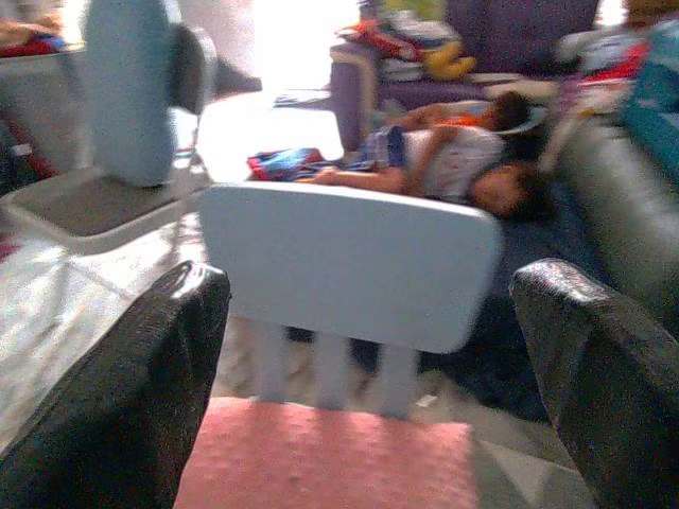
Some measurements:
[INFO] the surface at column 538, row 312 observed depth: 9.2cm.
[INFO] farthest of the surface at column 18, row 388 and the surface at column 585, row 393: The surface at column 18, row 388.
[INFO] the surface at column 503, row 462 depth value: 81.6cm.
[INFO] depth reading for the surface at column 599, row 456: 7.3cm.
